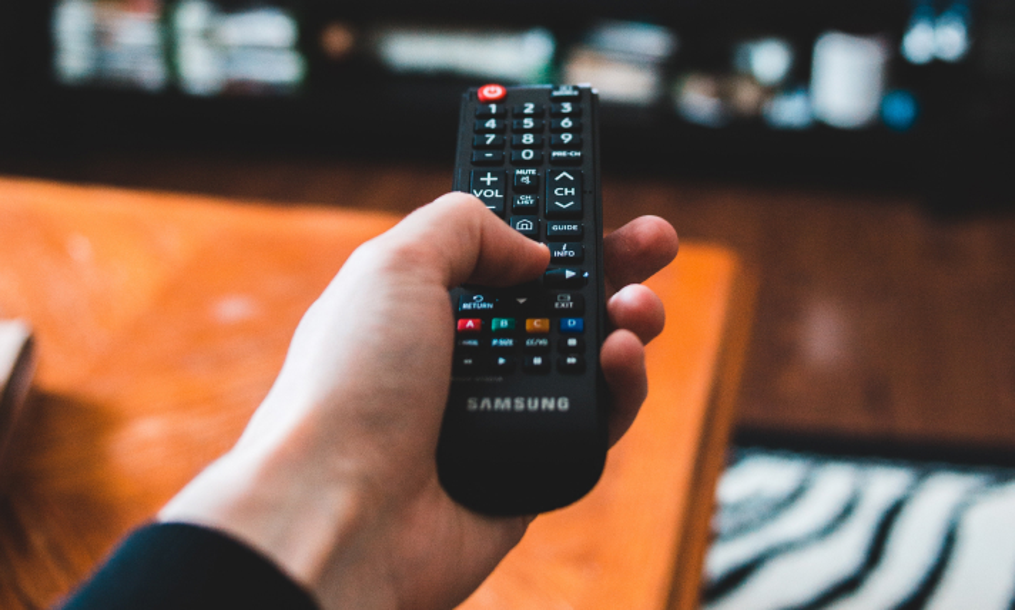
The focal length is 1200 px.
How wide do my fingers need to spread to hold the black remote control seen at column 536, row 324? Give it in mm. 46
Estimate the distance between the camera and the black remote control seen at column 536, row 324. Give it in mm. 367
